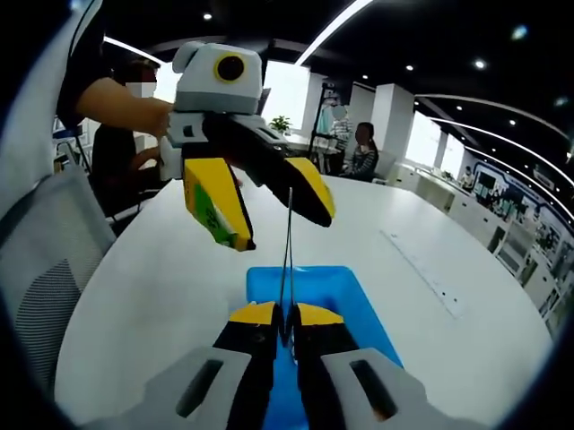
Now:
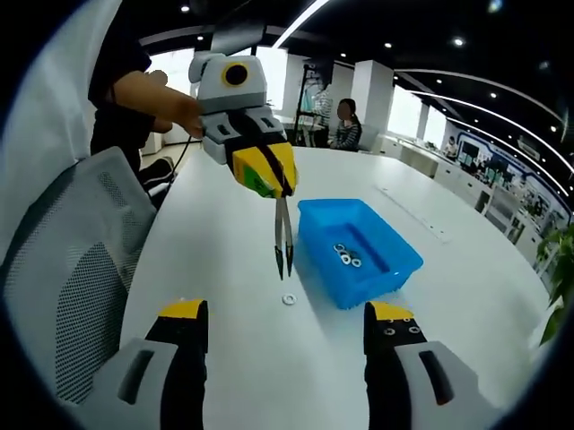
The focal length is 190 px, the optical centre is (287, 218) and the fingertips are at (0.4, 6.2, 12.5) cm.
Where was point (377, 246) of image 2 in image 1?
[357, 339]
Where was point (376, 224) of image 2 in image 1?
[361, 309]
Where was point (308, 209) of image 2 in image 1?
[261, 280]
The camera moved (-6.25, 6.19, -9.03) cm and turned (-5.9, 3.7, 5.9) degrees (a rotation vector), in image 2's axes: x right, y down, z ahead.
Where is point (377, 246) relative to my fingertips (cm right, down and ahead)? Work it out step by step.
Match in image 1: (357, 339)
Lens distortion: too large to triangulate
Estimated depth ≈ 27.1 cm
Right of the camera ≈ 13.9 cm
Down from the camera ≈ 4.4 cm
From the fingertips = (right, down, depth) - fingertips = (13.9, 4.4, 27.1) - (0.4, 6.2, 12.5) = (13.5, -1.8, 14.6) cm
Between the fingers? no
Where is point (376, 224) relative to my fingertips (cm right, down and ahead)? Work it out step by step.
Match in image 1: (361, 309)
Lens distortion: too large to triangulate
Estimated depth ≈ 27.5 cm
Right of the camera ≈ 13.8 cm
Down from the camera ≈ 0.9 cm
From the fingertips = (right, down, depth) - fingertips = (13.8, 0.9, 27.5) - (0.4, 6.2, 12.5) = (13.4, -5.3, 15.0) cm
Between the fingers? no
